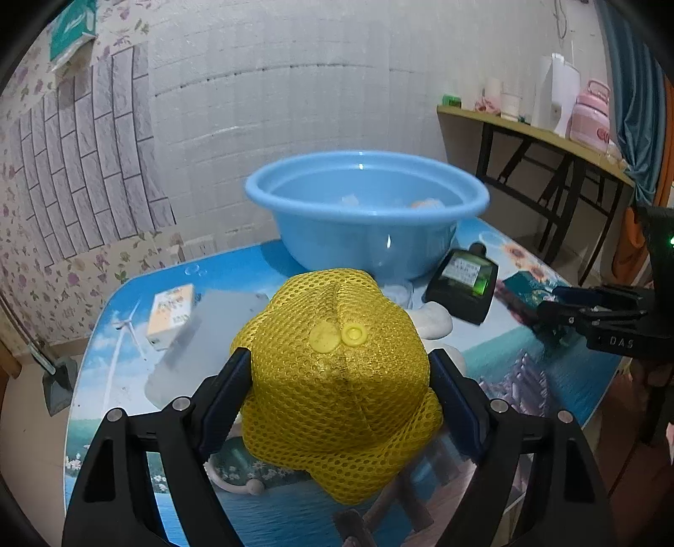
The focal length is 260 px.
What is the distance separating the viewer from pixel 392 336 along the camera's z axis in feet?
0.327

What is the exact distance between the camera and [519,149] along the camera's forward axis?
665mm

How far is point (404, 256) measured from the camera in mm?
209

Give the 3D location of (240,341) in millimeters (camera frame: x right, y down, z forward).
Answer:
(-47, 29, 117)

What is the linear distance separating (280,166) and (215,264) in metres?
0.149

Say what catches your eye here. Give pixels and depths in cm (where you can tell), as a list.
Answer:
- translucent pack (202,337): 16.5 cm
- orange-white box (171,312): 19.5 cm
- blue basin (358,240): 19.4 cm
- yellow mesh cap (337,370)

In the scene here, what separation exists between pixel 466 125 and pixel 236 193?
0.861 metres

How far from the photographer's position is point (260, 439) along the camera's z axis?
0.305ft

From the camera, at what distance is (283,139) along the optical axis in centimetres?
64.0

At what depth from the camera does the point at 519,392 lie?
0.147m

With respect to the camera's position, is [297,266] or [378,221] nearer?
[378,221]

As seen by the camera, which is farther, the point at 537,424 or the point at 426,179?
the point at 426,179

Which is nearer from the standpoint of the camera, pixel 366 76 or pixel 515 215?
pixel 366 76

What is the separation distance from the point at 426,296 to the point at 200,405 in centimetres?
19.8

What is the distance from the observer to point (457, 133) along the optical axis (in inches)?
30.74

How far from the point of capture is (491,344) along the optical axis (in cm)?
18.6

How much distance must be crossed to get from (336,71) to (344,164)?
46.5cm

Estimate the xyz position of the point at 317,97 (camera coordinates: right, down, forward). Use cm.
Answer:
(-6.0, -51.7, 58.9)
